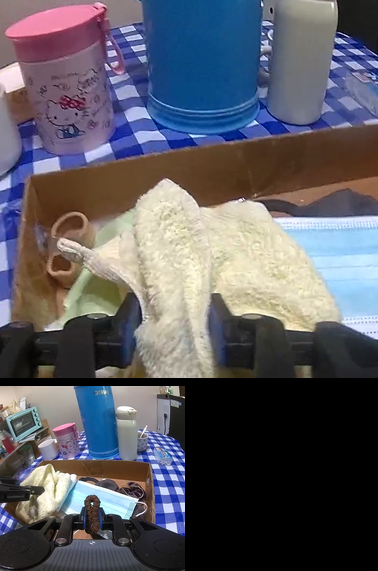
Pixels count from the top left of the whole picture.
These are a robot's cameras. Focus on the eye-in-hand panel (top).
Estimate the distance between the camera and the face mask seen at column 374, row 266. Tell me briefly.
It's roughly 20.7 cm from the lens.
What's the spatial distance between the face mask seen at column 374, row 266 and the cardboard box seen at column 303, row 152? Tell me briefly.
Somewhere around 10.6 cm.
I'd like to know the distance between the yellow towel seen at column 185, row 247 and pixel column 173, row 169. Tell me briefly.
About 11.1 cm, straight-line.
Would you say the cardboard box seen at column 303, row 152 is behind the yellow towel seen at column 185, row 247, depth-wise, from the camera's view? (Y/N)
Y
